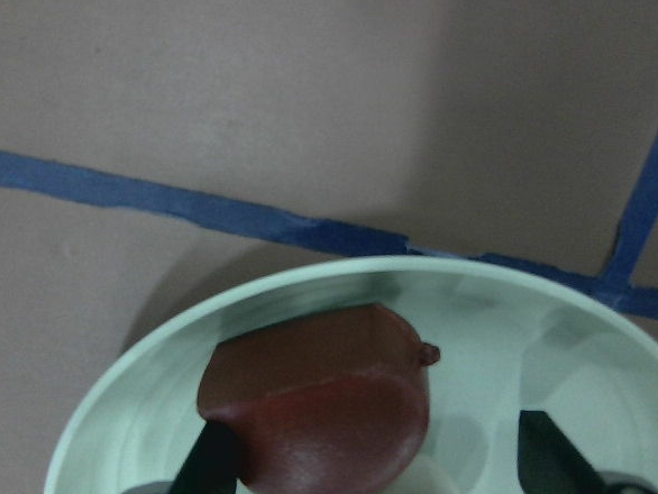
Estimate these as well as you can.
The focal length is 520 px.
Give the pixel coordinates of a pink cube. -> Not found.
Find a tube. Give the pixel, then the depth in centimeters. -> No tube in view.
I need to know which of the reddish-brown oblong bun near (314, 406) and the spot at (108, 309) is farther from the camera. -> The spot at (108, 309).
